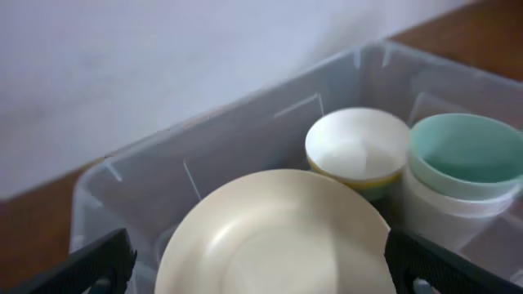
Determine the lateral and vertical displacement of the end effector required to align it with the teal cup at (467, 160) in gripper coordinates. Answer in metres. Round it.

Right: 0.18 m, then down: 0.04 m

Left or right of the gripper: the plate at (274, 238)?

Right

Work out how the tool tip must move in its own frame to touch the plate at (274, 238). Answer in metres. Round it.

Right: 0.01 m, then down: 0.14 m, then forward: 0.14 m

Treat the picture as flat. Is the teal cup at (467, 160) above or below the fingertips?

Above

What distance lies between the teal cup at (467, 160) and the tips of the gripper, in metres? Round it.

Roughly 0.23 m

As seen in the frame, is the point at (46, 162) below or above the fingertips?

Above

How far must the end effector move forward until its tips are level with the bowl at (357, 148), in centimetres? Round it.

Roughly 25 cm

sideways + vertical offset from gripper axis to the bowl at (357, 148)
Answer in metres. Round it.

Right: 0.13 m, then down: 0.09 m

